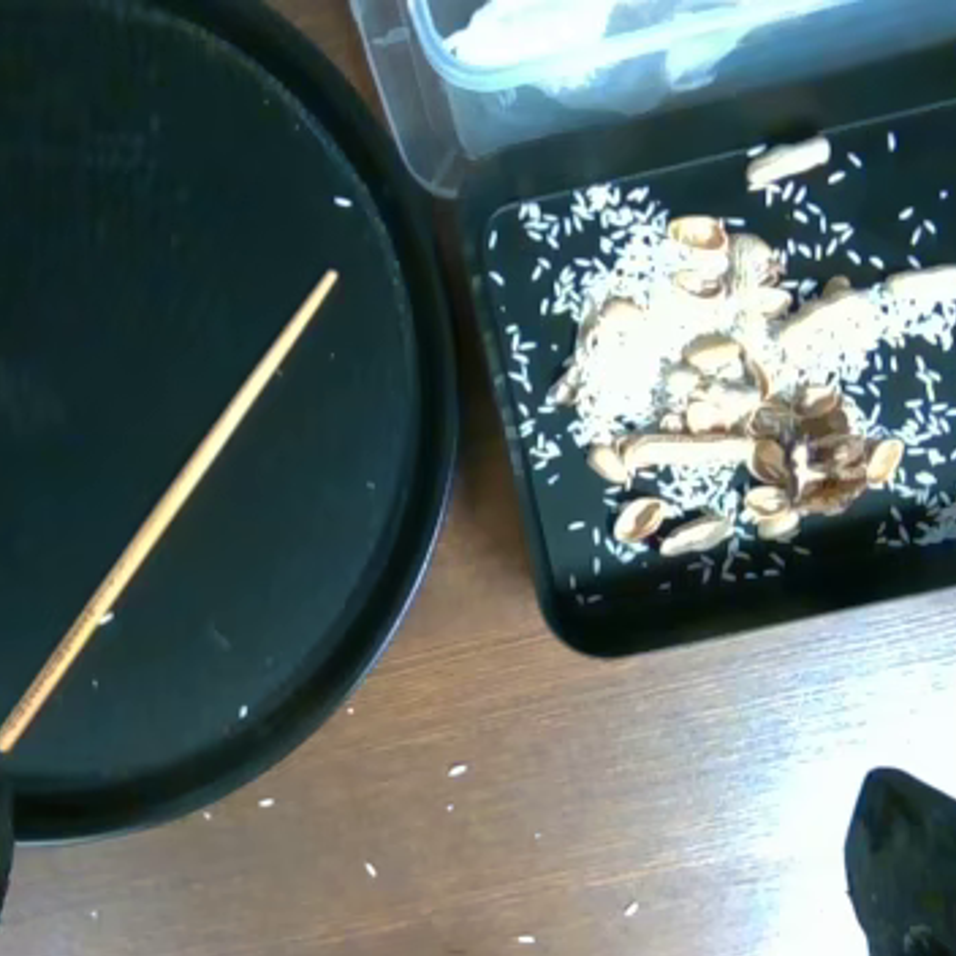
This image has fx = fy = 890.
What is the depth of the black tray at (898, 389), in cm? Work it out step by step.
Real size ≈ 20.0 cm
Edge pixels: (833, 77), (940, 585)
Size in pixels = √((940 − 833)² + (585 − 77)²) = 519 px
Distance from the camera = focal length × real size ÷ size in pixels = 890 × 20.0 ÷ 519 = 34.3 cm
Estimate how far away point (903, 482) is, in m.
0.35
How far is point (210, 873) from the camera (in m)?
0.37
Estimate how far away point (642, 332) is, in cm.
34.7
